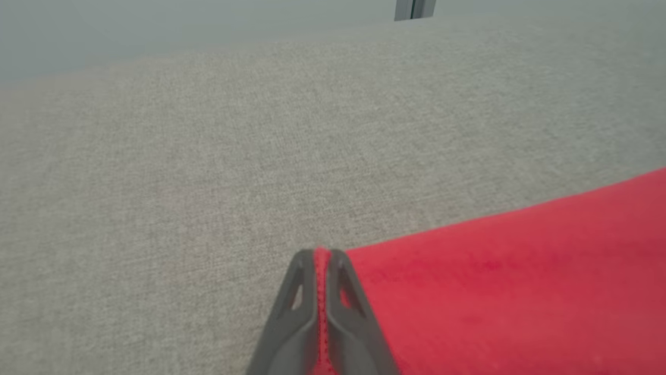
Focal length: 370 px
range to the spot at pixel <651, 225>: 12.3 cm
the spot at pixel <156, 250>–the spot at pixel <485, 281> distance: 10.7 cm
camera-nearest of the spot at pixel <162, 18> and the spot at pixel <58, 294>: The spot at pixel <58, 294>
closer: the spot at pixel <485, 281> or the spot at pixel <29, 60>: The spot at pixel <485, 281>
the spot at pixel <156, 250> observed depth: 12.6 cm
